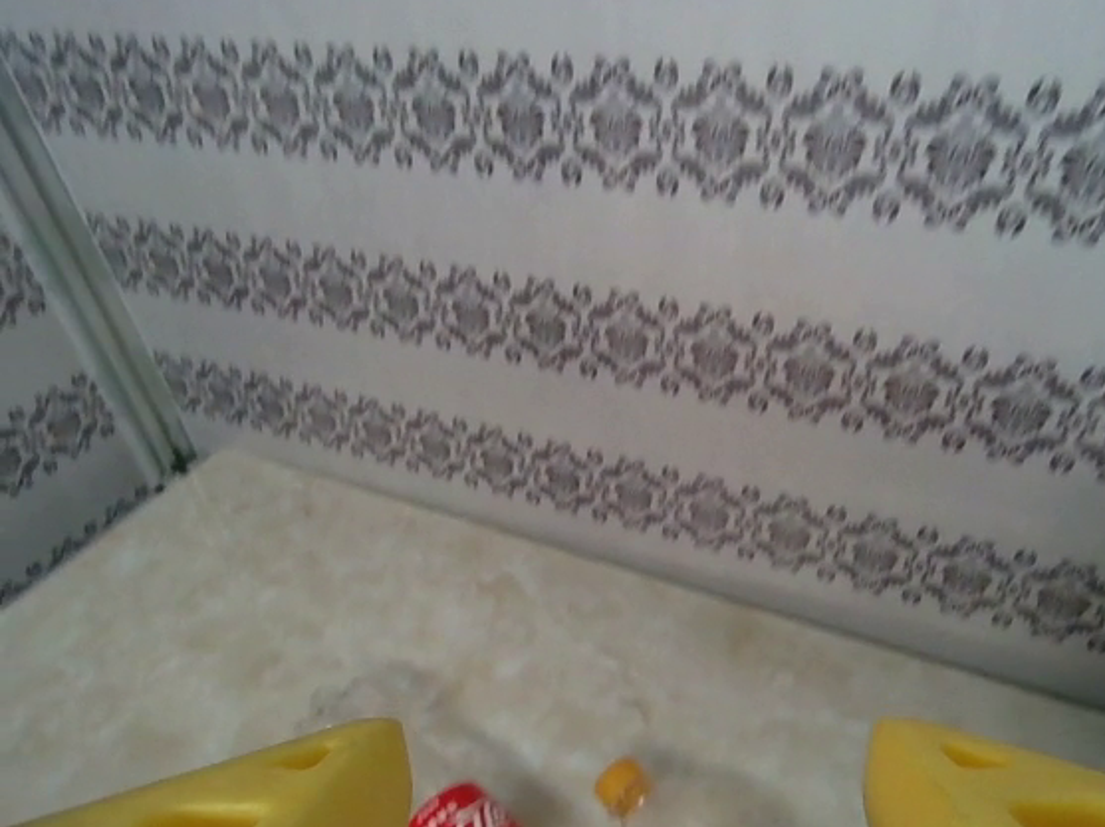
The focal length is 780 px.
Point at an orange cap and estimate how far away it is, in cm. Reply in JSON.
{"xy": [623, 786], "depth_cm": 44.0}
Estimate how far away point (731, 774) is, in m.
0.488
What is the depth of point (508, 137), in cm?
45.9
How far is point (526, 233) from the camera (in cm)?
49.3
